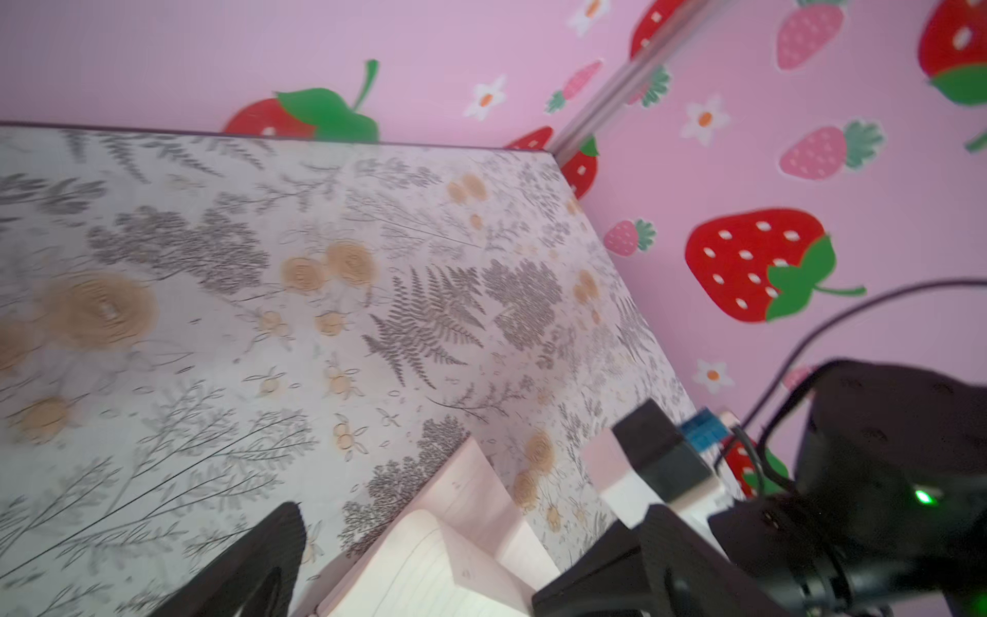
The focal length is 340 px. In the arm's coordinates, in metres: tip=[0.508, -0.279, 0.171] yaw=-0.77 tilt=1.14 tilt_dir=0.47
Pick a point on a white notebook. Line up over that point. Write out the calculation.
White notebook: pixel (457, 560)
Going straight down, the gripper lands at: (329, 535)
Gap right in the image: about 0.080 m
Gap up in the image: about -0.012 m
Image right, in the arm's axes = (cos(yaw), sin(yaw)) = (cos(-0.77), sin(-0.77)) = (0.718, -0.696)
Image up, in the arm's axes = (-sin(yaw), cos(yaw)) = (0.696, 0.718)
Move = gap right * image right + gap up * image up = 0.080 * (0.718, -0.696) + (-0.012) * (0.696, 0.718) = (0.049, -0.064) m
New position = tip + move = (0.508, -0.279) + (0.049, -0.064) = (0.557, -0.343) m
Distance to move = sqrt(0.049^2 + (-0.064)^2) = 0.081 m
Lined up before the move (within 0.02 m)? 0.081 >= 0.02, so no
